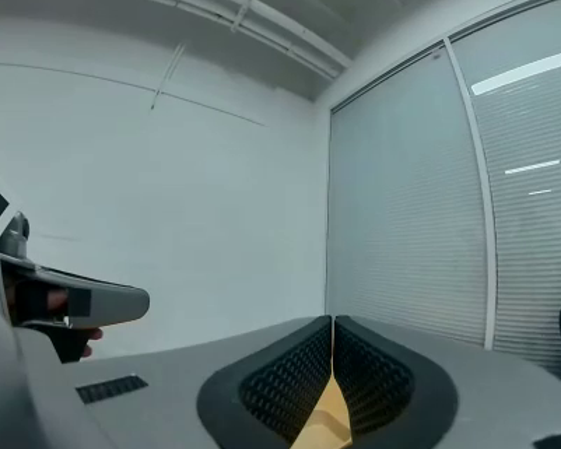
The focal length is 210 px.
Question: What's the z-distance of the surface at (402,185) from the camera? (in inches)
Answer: 37.0 in

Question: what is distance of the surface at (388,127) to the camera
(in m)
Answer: 1.036 m

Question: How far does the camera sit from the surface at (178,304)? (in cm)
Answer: 117.7 cm

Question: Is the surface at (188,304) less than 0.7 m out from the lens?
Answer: no

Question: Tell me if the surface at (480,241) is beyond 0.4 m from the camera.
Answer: yes

